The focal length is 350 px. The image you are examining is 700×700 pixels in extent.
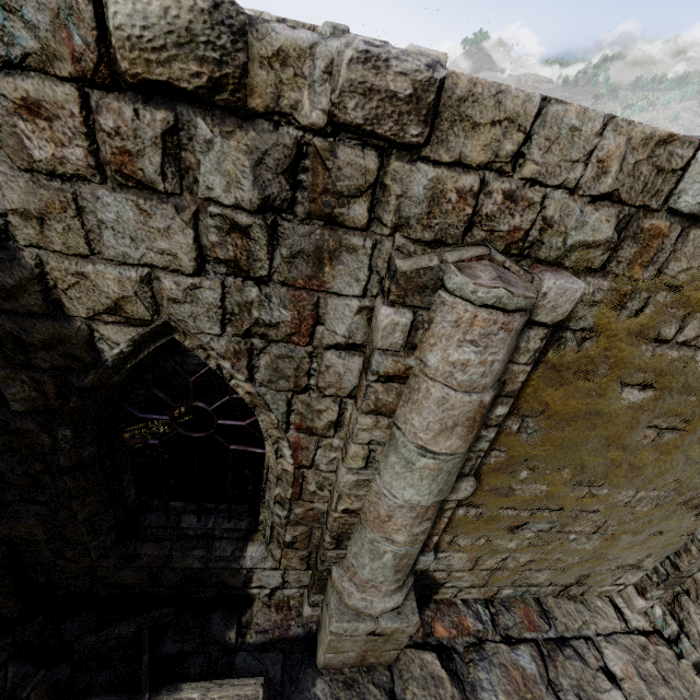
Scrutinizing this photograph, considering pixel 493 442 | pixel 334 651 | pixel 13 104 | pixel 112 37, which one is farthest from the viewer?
pixel 334 651

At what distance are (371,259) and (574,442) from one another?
2.94 meters

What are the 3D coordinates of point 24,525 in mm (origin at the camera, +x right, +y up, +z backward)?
(-3332, -1798, -3584)

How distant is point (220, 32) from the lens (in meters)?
1.70

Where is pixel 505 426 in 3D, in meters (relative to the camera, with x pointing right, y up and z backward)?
(1.52, -0.74, -3.41)

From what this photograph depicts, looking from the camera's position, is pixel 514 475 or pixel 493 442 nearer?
pixel 493 442

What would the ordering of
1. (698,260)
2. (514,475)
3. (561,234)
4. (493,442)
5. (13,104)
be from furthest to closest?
1. (514,475)
2. (493,442)
3. (698,260)
4. (561,234)
5. (13,104)

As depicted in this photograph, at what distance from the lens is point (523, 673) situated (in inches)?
185

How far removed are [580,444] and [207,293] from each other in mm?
3847

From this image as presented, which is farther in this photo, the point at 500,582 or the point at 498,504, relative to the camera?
the point at 500,582

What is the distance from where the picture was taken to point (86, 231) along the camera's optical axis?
2166mm

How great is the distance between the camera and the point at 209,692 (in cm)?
366

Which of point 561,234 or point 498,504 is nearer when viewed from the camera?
point 561,234

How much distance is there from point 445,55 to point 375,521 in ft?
20.8

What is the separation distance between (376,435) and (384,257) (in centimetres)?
150

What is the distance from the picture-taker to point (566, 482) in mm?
3971

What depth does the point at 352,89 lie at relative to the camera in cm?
187

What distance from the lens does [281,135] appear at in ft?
6.52

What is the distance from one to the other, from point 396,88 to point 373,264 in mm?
985

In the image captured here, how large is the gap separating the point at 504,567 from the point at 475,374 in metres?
4.13

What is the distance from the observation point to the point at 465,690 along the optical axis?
14.5ft

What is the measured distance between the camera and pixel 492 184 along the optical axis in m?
2.22

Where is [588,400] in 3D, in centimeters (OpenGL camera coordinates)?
(226, -48, -331)
